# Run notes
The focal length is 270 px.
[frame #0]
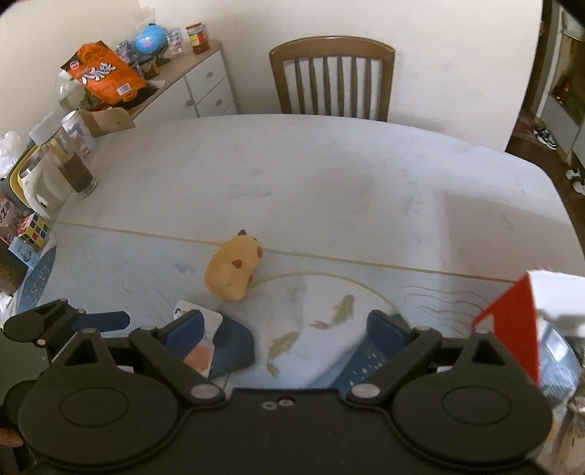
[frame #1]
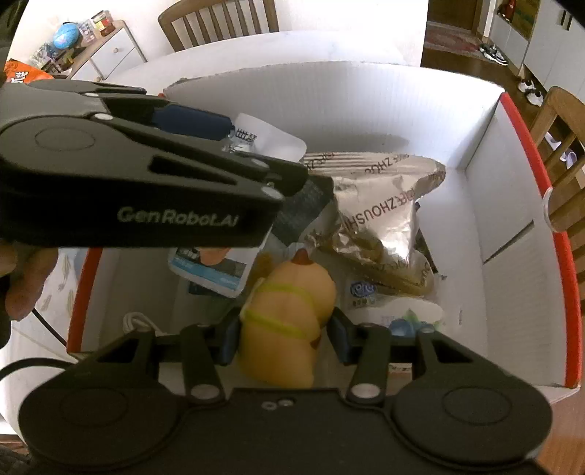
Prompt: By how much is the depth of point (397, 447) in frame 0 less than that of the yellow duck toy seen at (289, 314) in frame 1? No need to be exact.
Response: 68mm

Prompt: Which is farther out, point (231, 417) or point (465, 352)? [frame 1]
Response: point (465, 352)

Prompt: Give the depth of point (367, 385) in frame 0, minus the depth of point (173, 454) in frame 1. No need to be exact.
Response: 24mm

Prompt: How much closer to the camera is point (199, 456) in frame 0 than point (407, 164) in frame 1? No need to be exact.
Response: 114mm

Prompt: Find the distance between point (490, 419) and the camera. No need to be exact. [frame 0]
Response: about 39mm

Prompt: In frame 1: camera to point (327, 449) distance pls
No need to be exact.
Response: about 41mm

